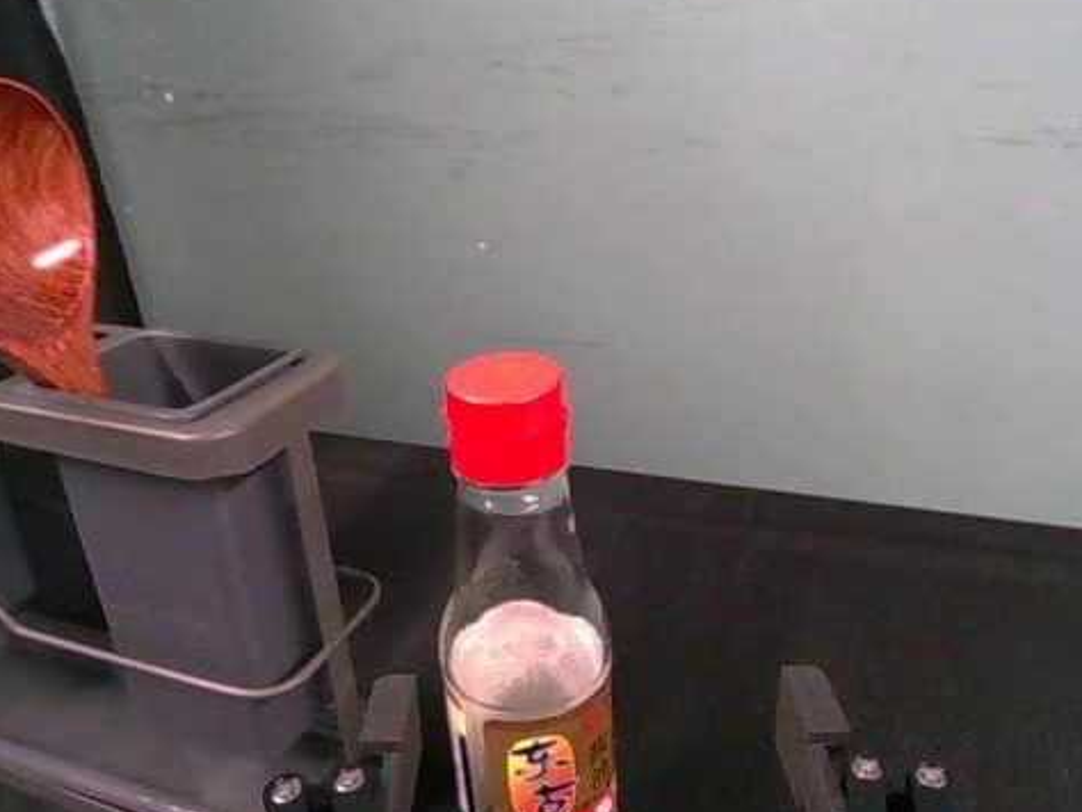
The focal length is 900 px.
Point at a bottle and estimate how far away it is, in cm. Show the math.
Location: (533, 733)
Edges: (441, 632), (605, 615)
Apparent span = sqrt((605 - 441)^2 + (632 - 615)^2) = 165 px
True span: about 4.4 cm
Depth = focal length * true span / apparent span = 900 * 4.4 / 165 = 24.0 cm
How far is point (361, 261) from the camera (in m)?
0.892
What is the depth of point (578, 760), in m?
0.245
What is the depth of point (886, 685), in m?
0.356
